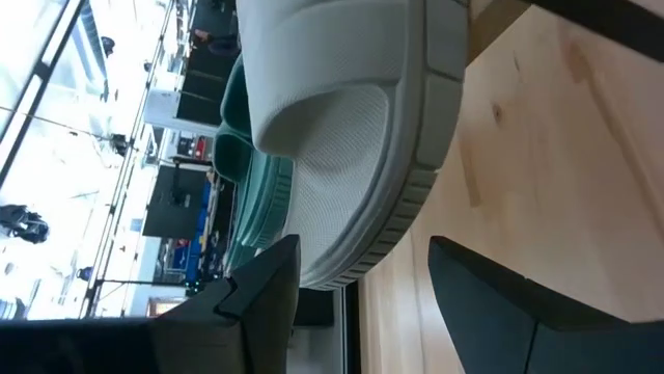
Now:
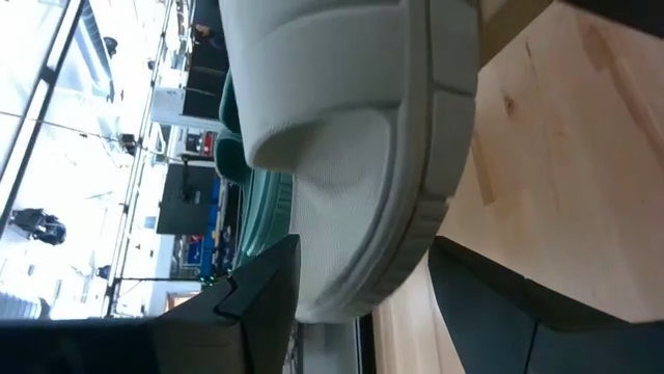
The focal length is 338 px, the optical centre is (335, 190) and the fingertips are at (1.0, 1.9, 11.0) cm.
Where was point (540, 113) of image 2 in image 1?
[525, 122]
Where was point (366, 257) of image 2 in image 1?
[358, 225]
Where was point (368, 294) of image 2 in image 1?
[352, 265]
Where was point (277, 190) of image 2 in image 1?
[275, 181]
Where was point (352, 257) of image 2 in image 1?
[347, 225]
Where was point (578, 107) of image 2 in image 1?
[560, 116]
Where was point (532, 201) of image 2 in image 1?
[516, 203]
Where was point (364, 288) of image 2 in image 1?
[349, 260]
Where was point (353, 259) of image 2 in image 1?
[345, 228]
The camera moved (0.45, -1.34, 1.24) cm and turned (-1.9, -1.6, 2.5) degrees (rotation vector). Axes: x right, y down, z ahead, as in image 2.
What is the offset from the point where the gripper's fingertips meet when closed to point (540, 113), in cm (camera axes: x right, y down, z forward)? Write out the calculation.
Match in image 1: (525, 122)
Lens distortion: small
Without the rotation = (525, 122) rotated by (1.9, 1.6, -2.5) degrees = (536, 100)
Disparity in y = 100 - 113 = -13 px
Pixels from centre = 100 - 190 = -90 px
Depth = (focal length * move down - pixels from centre * move ahead) / disparity = (338 * (-1.34) - (-90) * 1.24) / (-13) = (-452.92 - (-111.6)) / (-13) = -341.32 / (-13) = 26.3 cm
Right of the camera ~ 16.2 cm
Down from the camera ~ -6.0 cm
From the fingertips = (right, down, depth) - fingertips = (16.2, -6.0, 26.3) - (1.0, 1.9, 11.0) = (15.2, -7.9, 15.3) cm
If I closed now, would that point be between the fingertips? no
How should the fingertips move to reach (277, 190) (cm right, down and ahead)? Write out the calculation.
Match in image 1: (275, 181)
Lens distortion: small
Without the rotation = (275, 181) rotated by (1.9, 1.6, -2.5) degrees = (284, 172)
Disparity in y = 172 - 190 = -18 px
Pixels from centre = 172 - 190 = -18 px
Depth = (focal length * move down - pixels from centre * move ahead) / disparity = (338 * (-1.34) - (-18) * 1.24) / (-18) = (-452.92 - (-22.32)) / (-18) = -430.6 / (-18) = 23.9 cm
Right of the camera = (x - centre x) * depth / focal length = (277 - 335) * 23.9 / 338 = -4.1 cm
Down from the camera = (y - centre y) * depth / focal length = (190 - 190) * 23.9 / 338 = 0.0 cm
From the fingertips = (right, down, depth) - fingertips = (-4.1, 0.0, 23.9) - (1.0, 1.9, 11.0) = (-5.1, -1.9, 12.9) cm
If I closed now, would that point be between the fingertips? no
